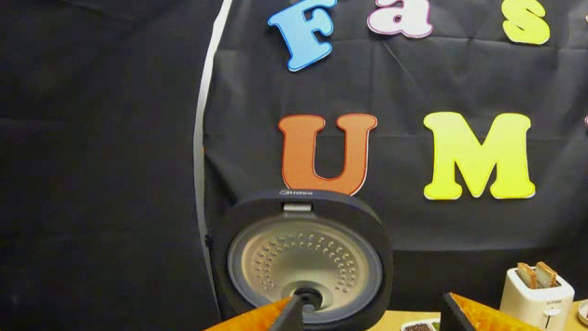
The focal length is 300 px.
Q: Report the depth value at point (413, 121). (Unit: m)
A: 0.778
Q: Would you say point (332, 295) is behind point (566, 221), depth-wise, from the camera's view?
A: no
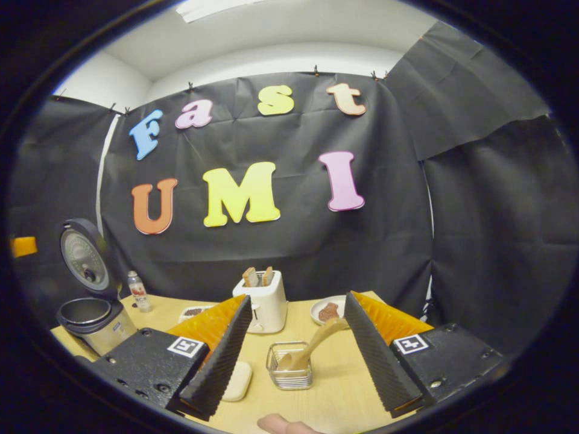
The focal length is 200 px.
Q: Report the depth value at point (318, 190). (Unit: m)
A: 0.852
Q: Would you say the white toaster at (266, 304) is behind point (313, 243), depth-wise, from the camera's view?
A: no
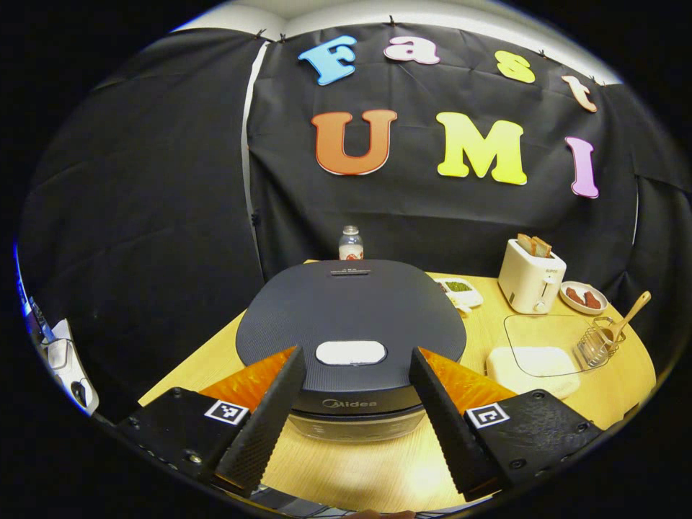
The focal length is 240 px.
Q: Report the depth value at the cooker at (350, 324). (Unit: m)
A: 0.181
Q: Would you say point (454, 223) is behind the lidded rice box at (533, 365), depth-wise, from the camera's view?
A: yes
